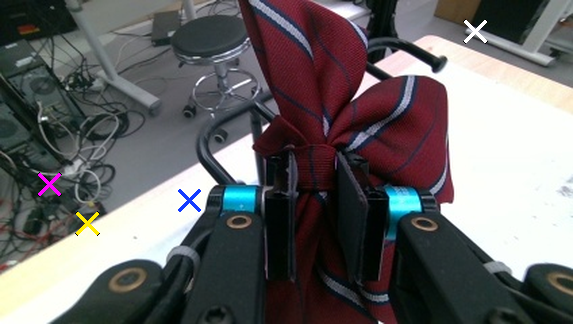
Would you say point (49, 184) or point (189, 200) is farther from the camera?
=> Point (49, 184)
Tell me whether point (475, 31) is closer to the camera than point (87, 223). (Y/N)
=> N
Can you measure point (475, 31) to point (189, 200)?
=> Around 87.4 inches
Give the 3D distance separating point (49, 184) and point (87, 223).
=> Around 11.5 inches
